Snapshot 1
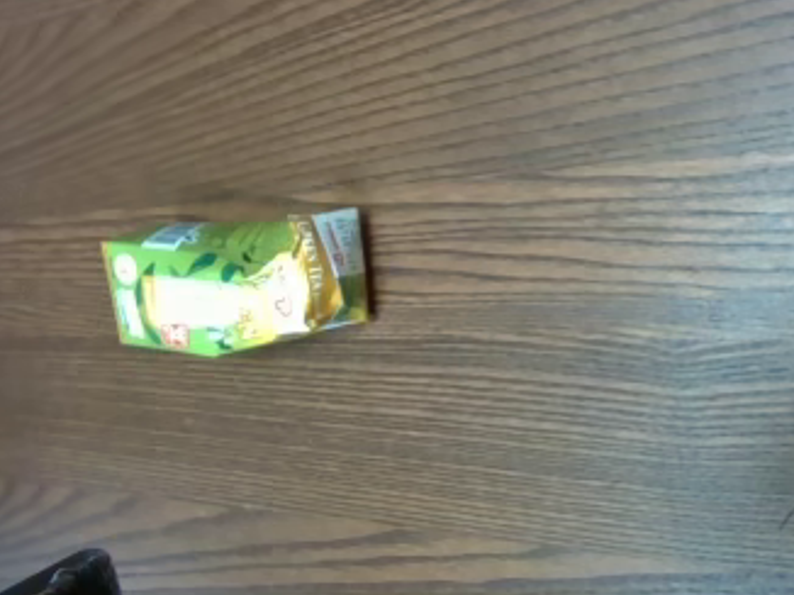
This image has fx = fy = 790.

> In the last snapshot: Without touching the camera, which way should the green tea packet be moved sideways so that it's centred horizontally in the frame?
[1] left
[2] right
[2] right
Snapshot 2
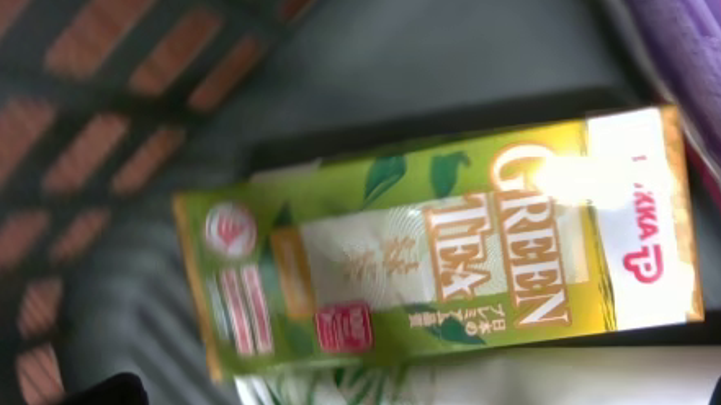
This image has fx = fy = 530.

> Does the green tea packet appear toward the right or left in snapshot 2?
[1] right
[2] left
[1] right
